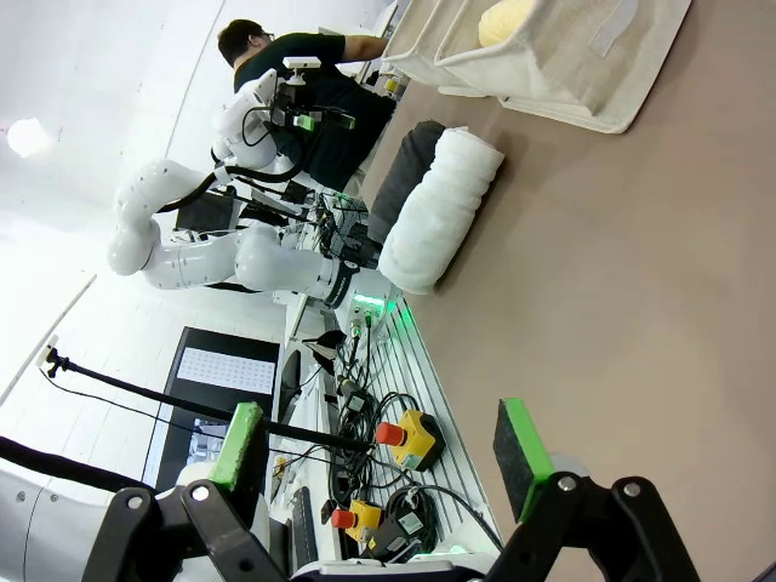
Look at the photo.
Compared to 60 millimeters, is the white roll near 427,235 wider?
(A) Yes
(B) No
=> (A) Yes
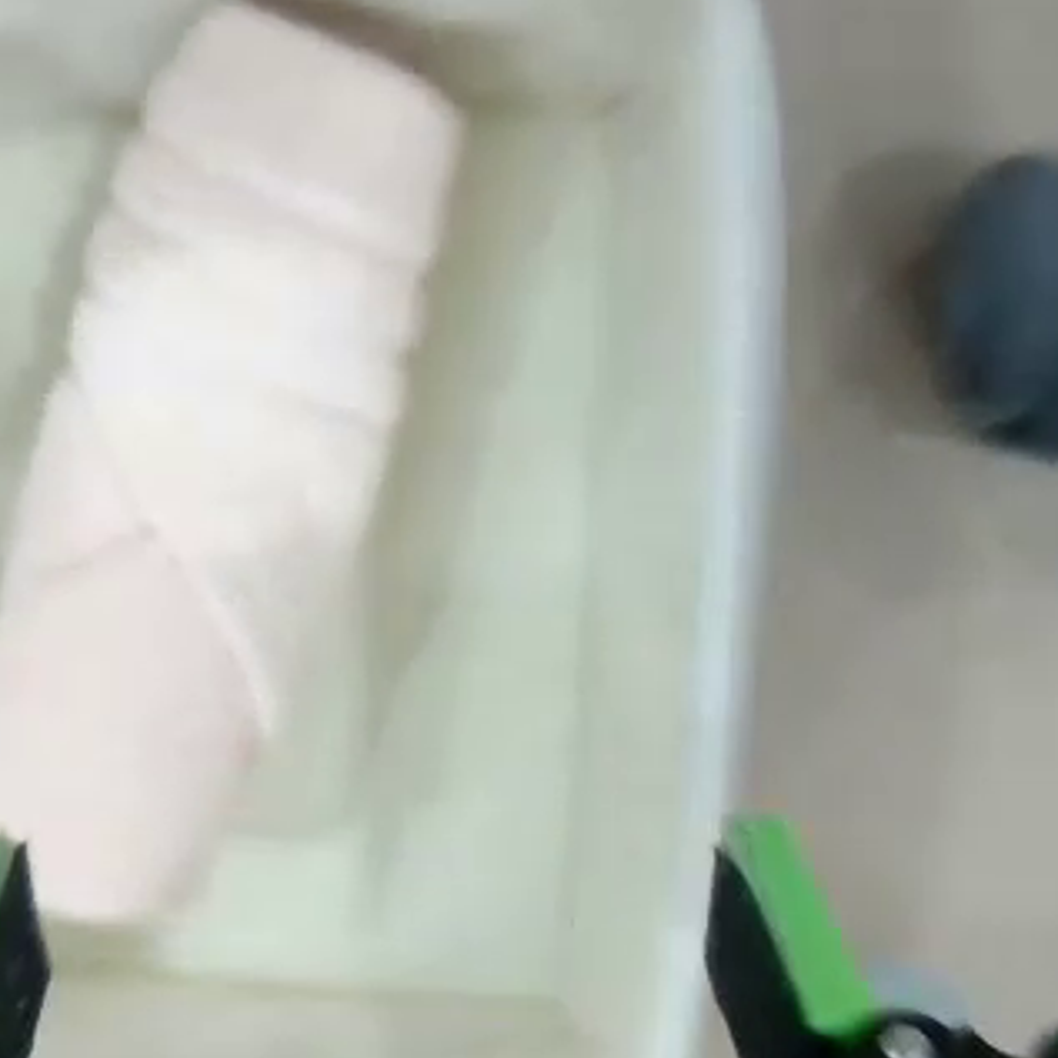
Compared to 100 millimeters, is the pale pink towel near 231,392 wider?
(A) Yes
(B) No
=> (B) No
